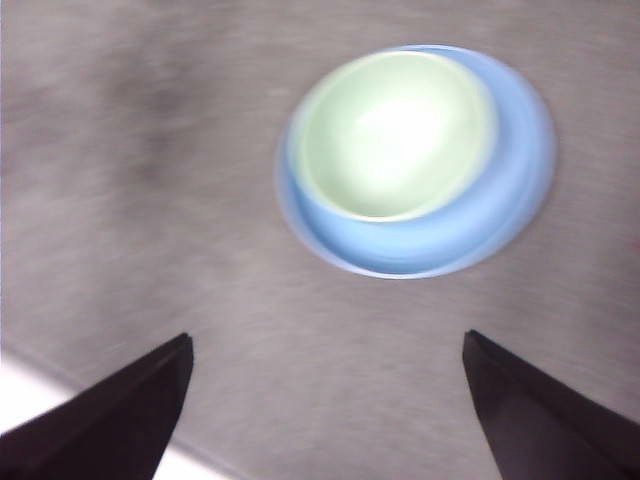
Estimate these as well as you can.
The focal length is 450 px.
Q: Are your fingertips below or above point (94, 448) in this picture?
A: above
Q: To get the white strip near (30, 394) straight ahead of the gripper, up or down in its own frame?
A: down
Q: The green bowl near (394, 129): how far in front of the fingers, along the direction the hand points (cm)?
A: 29
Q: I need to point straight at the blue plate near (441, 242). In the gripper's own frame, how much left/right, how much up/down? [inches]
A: right 3 / down 2
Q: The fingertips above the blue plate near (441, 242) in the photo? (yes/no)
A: no
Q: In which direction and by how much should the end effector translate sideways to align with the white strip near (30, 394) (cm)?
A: left 25
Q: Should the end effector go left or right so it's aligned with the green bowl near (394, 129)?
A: right
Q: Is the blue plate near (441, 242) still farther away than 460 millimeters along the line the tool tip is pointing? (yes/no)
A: no
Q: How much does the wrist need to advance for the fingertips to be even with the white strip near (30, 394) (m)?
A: 0.20
